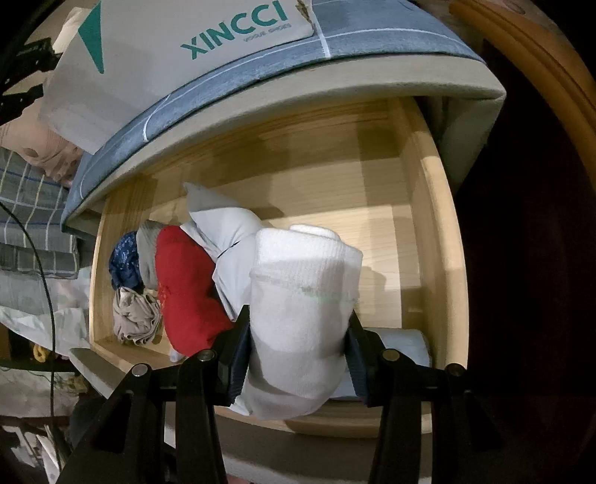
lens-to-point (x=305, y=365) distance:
0.085 m
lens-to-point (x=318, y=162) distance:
0.233 m
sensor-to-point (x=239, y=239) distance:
0.190 m
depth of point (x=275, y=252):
0.091 m
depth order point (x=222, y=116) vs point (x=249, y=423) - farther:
point (x=249, y=423)
